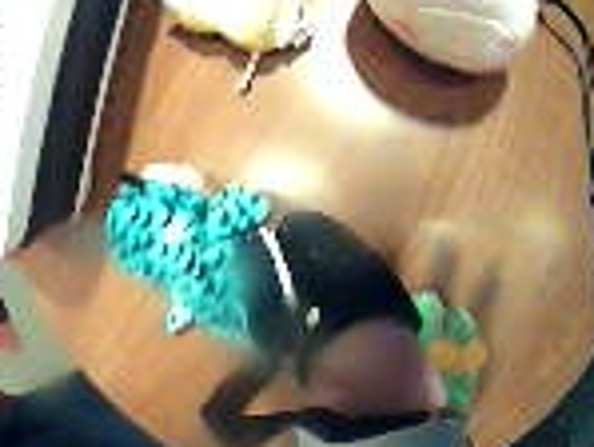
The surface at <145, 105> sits 23 centimetres from the camera.
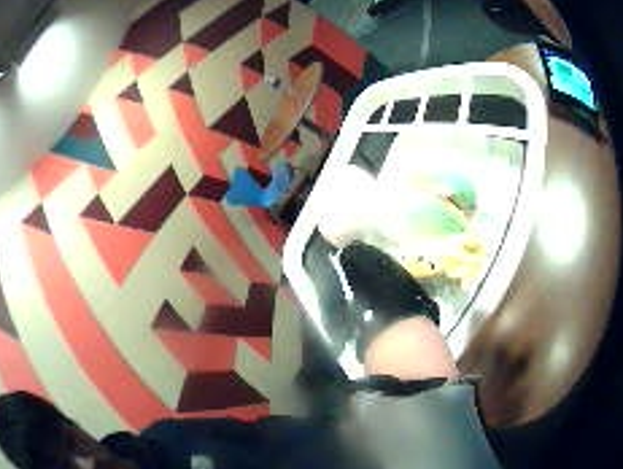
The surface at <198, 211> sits 174 centimetres from the camera.
